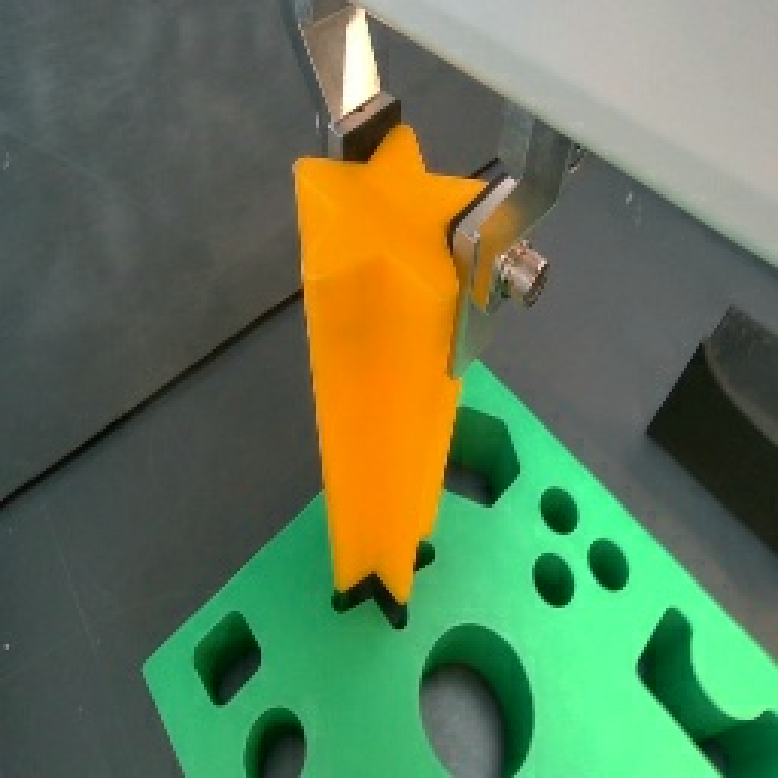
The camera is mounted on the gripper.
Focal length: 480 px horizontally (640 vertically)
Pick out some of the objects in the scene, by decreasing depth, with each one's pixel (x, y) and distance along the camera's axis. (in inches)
black curved block: [718, 420]; 12.0 in
green shape sorting board: [600, 654]; 9.0 in

